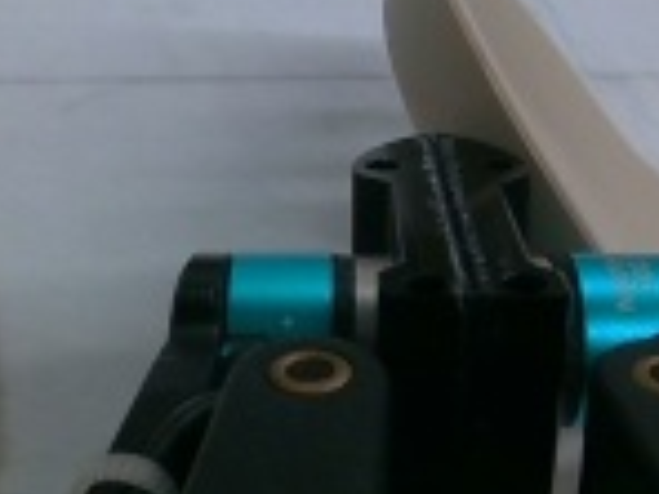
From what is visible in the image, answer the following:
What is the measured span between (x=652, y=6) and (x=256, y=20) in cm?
11.9

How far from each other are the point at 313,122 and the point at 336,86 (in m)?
0.011

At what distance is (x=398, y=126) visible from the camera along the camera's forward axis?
0.185 m

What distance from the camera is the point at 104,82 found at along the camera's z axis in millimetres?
159

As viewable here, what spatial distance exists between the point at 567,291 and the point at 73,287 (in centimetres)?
8.1

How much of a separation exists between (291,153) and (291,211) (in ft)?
0.040

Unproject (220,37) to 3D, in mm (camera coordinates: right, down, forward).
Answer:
(-20, -39, 176)

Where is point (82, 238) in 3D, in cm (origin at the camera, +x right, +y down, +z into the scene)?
(-3.6, -0.1, 14.3)

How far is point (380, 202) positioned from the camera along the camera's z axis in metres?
0.104

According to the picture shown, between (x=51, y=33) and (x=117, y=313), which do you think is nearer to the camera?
(x=117, y=313)

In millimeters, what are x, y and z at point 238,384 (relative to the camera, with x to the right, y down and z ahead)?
(-6, 10, 69)

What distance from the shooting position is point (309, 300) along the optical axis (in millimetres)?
85

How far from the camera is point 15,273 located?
0.136 metres

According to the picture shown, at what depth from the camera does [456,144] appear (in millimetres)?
112

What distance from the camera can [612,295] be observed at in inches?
3.29

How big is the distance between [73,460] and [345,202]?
0.065 m

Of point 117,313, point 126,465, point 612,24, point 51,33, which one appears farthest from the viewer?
point 612,24

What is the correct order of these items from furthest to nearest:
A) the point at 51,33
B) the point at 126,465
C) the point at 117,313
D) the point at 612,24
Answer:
the point at 612,24, the point at 51,33, the point at 117,313, the point at 126,465

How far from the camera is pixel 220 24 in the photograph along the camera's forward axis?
178mm

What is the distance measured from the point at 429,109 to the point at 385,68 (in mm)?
51

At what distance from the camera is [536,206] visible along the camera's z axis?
119mm

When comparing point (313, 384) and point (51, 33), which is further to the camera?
point (51, 33)
